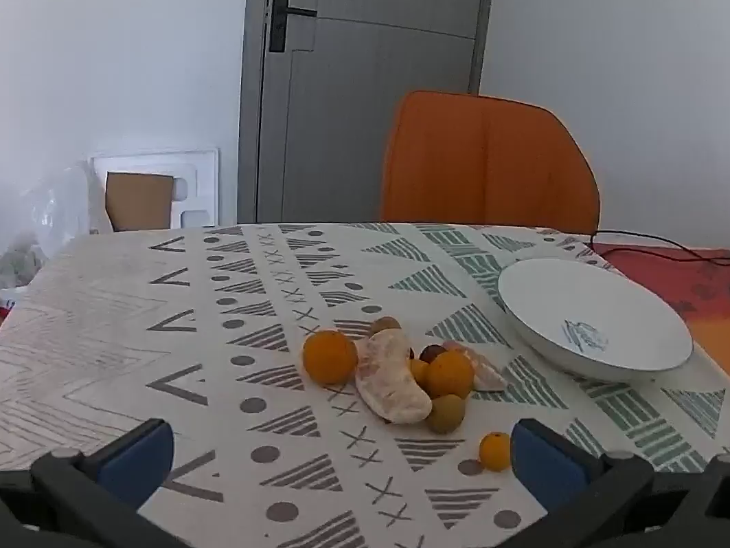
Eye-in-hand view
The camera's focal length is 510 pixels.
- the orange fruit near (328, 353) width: 1.6 inches
